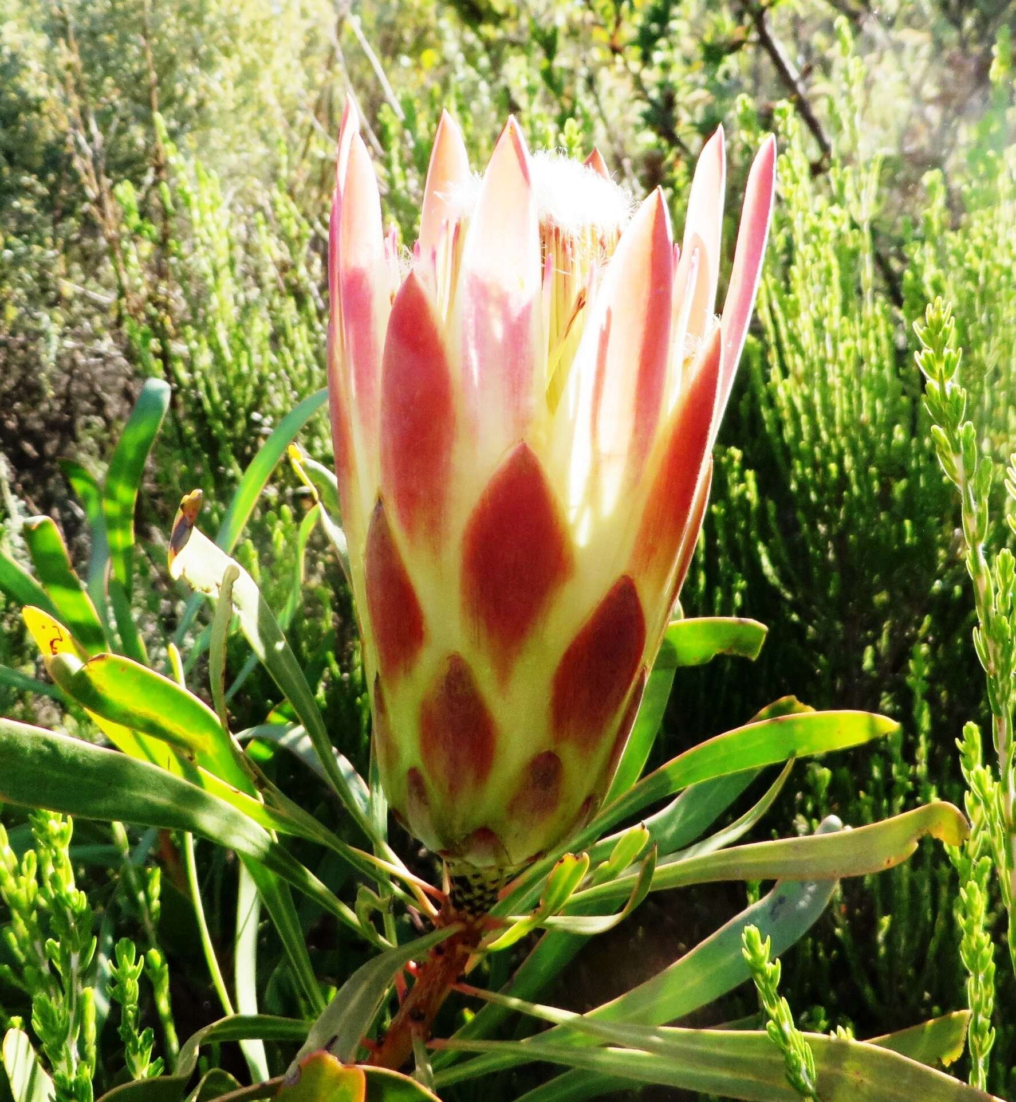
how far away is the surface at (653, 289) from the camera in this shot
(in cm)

About 19.6 cm

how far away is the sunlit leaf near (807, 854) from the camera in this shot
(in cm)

About 23.1 cm

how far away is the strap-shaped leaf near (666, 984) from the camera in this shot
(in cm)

About 24.1 cm

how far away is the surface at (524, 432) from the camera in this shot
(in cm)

About 19.8 cm

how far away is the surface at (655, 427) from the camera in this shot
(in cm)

About 20.3 cm

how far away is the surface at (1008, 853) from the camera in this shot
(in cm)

About 21.0 cm

